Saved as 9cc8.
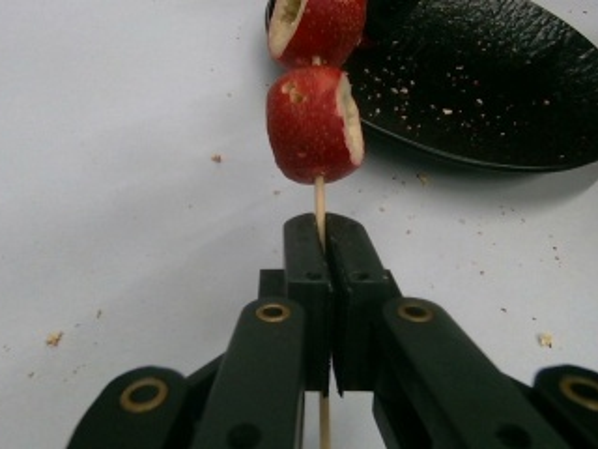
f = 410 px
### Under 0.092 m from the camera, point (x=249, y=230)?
no

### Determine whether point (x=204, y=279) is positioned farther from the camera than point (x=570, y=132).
no

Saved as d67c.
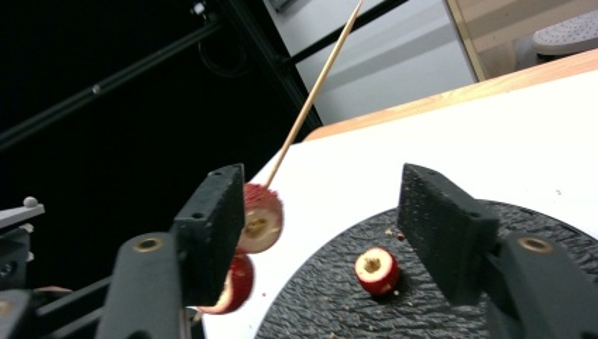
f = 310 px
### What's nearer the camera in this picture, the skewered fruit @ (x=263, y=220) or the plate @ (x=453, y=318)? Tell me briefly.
I'd say the skewered fruit.

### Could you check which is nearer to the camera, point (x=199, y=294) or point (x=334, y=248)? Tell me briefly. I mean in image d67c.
That would be point (x=199, y=294).

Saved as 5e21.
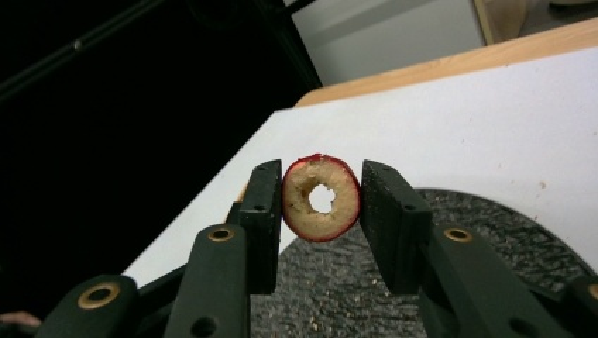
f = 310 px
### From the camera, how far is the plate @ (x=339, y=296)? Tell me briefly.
Close to 0.210 m.

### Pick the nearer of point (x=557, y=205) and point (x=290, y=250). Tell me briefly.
Point (x=557, y=205) is closer.

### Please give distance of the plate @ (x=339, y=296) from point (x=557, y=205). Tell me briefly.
My estimate is 0.146 m.

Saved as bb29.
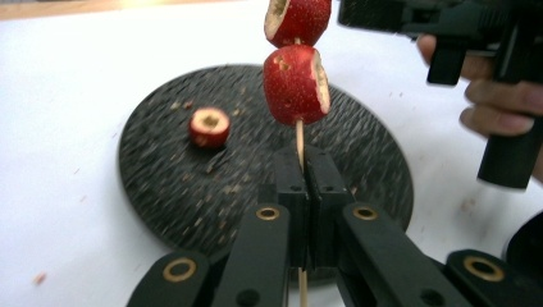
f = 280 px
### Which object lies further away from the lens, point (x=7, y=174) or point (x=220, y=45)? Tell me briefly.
Looks like point (x=220, y=45).

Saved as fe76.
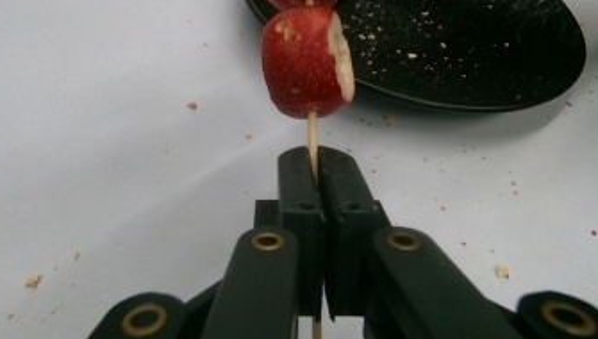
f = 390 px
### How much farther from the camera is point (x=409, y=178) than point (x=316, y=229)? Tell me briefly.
About 0.100 m.

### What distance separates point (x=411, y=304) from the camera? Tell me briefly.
Close to 0.057 m.

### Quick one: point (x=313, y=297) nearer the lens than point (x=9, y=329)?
yes

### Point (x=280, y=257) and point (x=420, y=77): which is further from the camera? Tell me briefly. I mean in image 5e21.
Point (x=420, y=77), I'd say.

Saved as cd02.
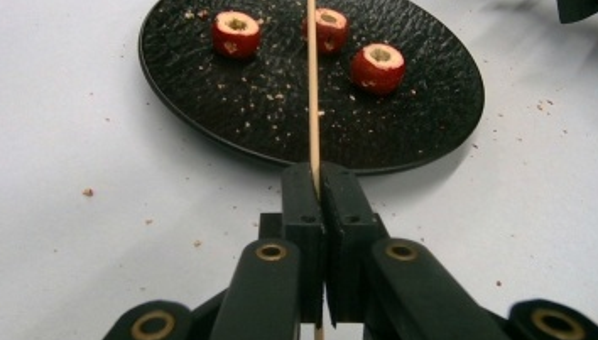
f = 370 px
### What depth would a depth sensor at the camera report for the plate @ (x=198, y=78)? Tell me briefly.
That's 0.199 m.

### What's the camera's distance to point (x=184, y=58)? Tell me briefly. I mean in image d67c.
Depth: 1.280 m.

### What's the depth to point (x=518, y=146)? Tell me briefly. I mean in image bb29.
I'd estimate 0.151 m.

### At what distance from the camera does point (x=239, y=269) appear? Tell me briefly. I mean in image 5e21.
Approximately 0.059 m.

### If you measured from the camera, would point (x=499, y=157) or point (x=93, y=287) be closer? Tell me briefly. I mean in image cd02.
point (x=93, y=287)

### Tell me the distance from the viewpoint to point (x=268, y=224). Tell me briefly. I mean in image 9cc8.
About 0.166 m from the camera.

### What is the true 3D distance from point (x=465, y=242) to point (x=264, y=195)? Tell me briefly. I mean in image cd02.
Roughly 0.099 m in a straight line.

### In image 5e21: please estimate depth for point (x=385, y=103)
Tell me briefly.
Somewhere near 0.400 m.

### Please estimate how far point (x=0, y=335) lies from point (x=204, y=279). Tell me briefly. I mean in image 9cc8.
Close to 0.066 m.

